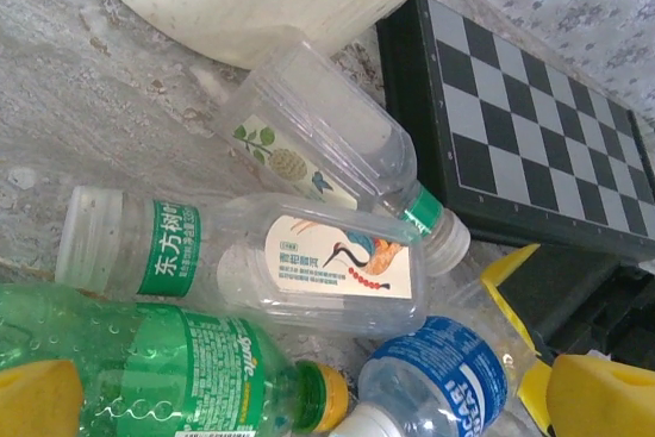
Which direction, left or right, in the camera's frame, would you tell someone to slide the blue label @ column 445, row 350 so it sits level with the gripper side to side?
left
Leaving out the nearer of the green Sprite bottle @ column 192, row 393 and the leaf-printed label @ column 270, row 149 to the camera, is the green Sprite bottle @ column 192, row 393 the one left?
no
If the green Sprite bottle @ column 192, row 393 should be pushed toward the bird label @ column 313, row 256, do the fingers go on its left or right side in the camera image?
left
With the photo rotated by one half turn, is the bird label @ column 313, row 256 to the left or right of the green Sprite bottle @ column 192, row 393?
left
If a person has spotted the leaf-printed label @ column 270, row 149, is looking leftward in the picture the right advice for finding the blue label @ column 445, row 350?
no
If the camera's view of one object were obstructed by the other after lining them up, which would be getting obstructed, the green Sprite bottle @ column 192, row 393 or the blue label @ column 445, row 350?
the blue label
